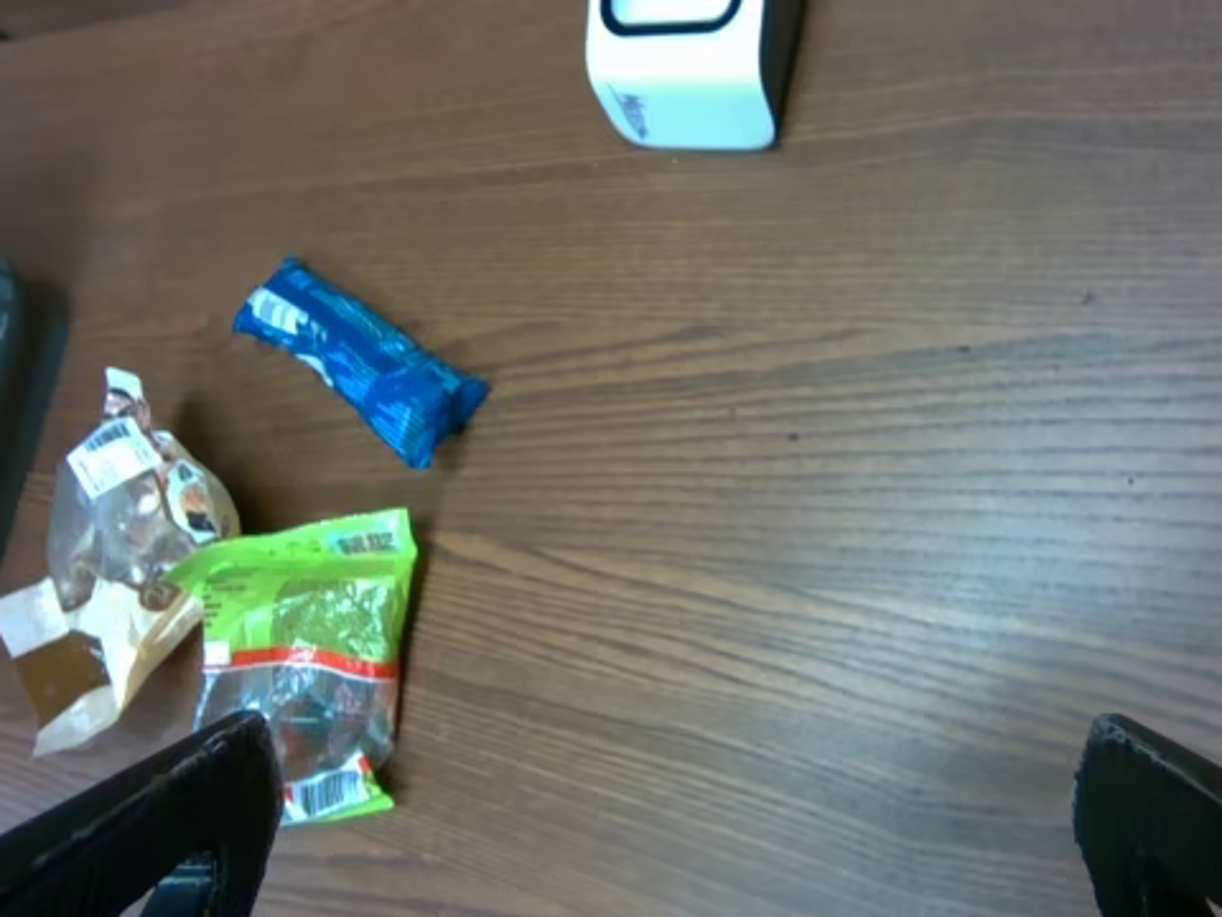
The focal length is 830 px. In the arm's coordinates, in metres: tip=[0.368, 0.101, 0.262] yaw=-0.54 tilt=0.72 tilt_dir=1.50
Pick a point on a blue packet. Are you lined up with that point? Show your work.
Blue packet: at (416, 398)
Where the gripper would land if it went straight down: (915, 662)
Error right in the image ≈ -0.245 m
Error up in the image ≈ 0.130 m
Image right, in the arm's axes = (cos(yaw), sin(yaw)) = (cos(-0.54), sin(-0.54)) = (0.858, -0.514)
Image up, in the arm's axes = (-sin(yaw), cos(yaw)) = (0.514, 0.858)
Move = error right × image right + error up × image up = -0.245 × (0.858, -0.514) + 0.130 × (0.514, 0.858) = (-0.143, 0.237) m
New position = tip + move = (0.368, 0.101) + (-0.143, 0.237) = (0.225, 0.338) m
Distance to move = √((-0.143)² + 0.237²) = 0.277 m
Lined up (within 0.02 m)? 0.277 ≥ 0.02, so no
